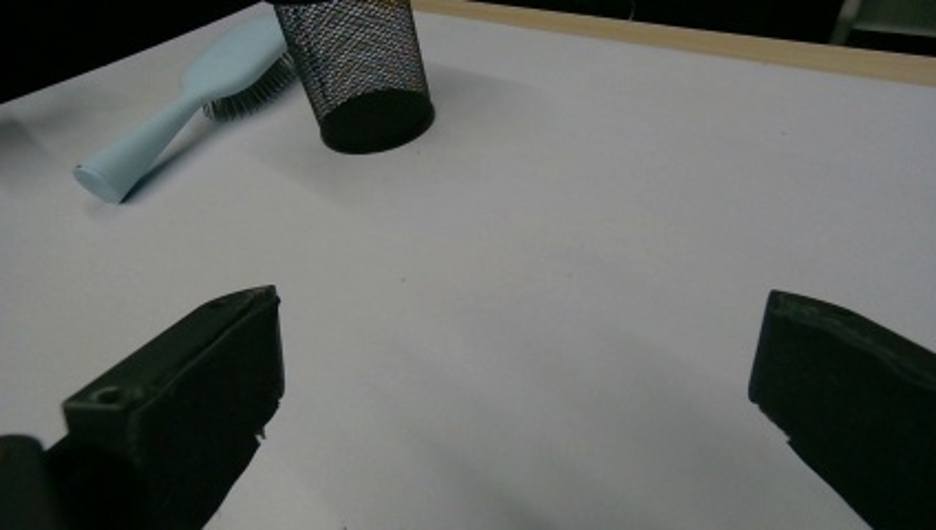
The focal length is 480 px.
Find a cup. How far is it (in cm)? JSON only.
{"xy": [352, 43], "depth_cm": 27.6}
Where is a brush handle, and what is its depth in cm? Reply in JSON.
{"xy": [111, 171], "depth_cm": 31.0}
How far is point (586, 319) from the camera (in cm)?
20.0
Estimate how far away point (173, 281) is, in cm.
25.8
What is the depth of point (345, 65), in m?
0.29
